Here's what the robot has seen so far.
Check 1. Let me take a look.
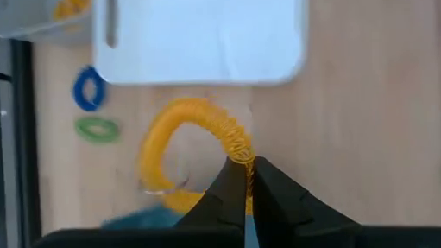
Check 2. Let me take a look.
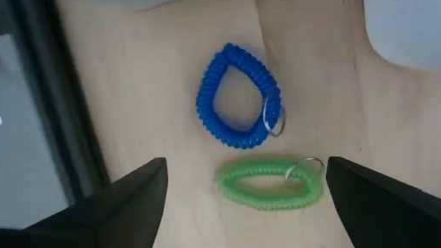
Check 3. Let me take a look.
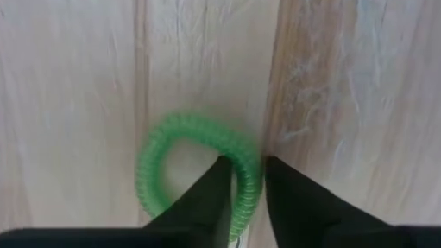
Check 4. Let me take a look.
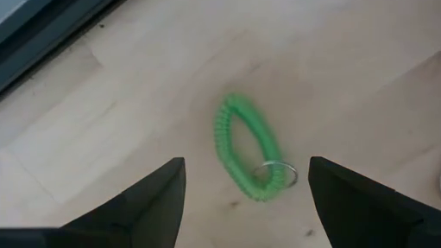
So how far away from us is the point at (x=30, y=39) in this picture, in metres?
0.119 metres

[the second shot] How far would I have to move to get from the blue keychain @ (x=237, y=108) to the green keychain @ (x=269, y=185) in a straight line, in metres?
0.048 metres

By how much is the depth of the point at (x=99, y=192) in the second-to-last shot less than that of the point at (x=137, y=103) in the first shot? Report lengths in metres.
0.245 metres

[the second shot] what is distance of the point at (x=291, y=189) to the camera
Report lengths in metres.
0.160 metres

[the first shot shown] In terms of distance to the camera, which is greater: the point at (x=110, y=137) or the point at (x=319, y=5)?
the point at (x=110, y=137)

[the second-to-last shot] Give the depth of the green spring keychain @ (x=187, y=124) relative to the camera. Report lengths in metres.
0.087 metres

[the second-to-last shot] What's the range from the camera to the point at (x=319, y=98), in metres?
0.086 metres

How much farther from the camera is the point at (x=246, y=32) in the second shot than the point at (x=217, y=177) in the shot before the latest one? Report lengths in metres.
0.066 metres

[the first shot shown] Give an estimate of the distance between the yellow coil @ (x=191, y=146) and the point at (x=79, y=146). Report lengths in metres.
0.149 metres

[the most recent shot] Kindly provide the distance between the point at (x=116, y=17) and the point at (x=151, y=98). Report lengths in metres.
0.040 metres

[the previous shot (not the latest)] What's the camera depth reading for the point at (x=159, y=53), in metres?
0.081 metres

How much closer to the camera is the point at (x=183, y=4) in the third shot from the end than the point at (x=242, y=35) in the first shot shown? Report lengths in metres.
0.159 metres

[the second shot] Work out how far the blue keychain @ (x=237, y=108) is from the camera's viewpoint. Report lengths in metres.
0.157 metres

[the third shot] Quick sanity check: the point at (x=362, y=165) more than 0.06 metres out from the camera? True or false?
true

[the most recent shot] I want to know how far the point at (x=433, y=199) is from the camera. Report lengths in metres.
0.160 metres

